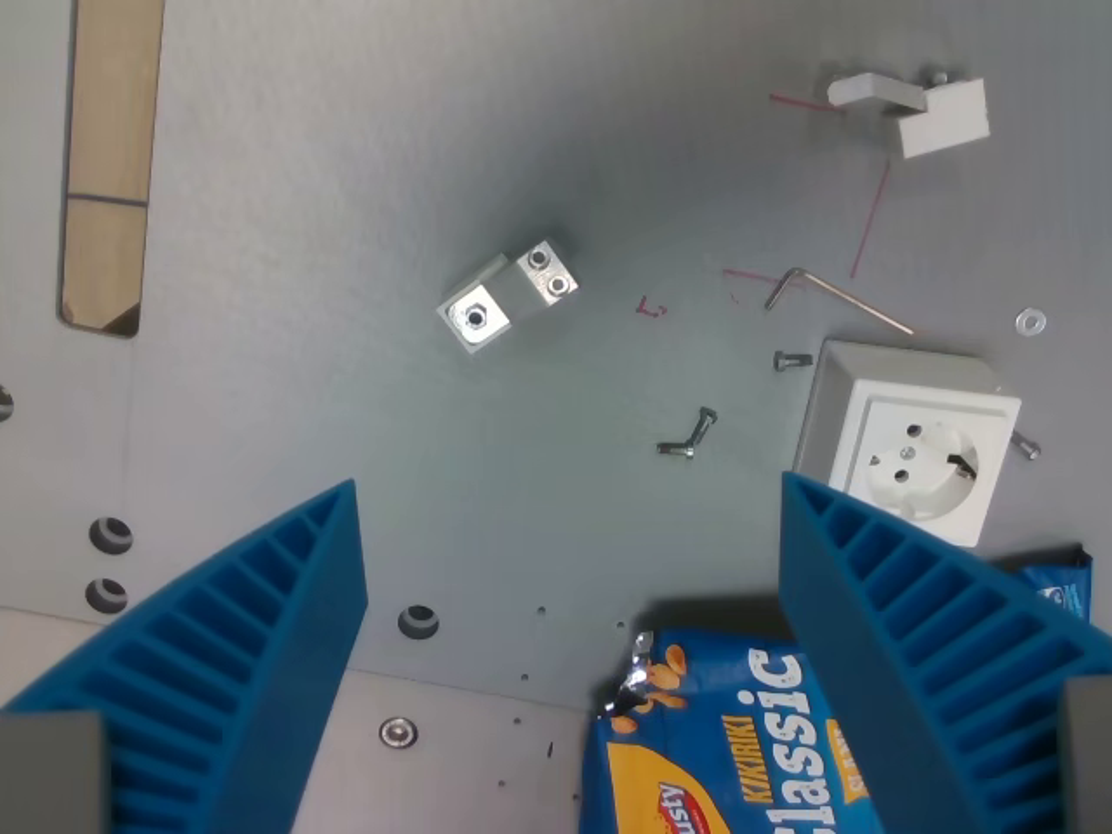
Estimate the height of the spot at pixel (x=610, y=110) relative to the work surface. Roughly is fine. About 0.00 metres
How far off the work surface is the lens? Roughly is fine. About 0.40 metres
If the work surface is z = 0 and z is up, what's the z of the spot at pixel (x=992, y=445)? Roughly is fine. About 0.05 metres
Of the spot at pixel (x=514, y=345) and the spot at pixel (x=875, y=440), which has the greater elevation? The spot at pixel (x=875, y=440)
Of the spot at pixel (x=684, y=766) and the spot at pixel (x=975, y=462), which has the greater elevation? The spot at pixel (x=684, y=766)
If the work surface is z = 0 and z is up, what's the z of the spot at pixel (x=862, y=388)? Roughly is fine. About 0.05 metres
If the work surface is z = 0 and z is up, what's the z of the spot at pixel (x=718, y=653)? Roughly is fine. About 0.04 metres
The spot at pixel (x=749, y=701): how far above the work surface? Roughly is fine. About 0.05 metres
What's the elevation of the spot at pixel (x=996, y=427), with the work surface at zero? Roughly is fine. About 0.05 metres
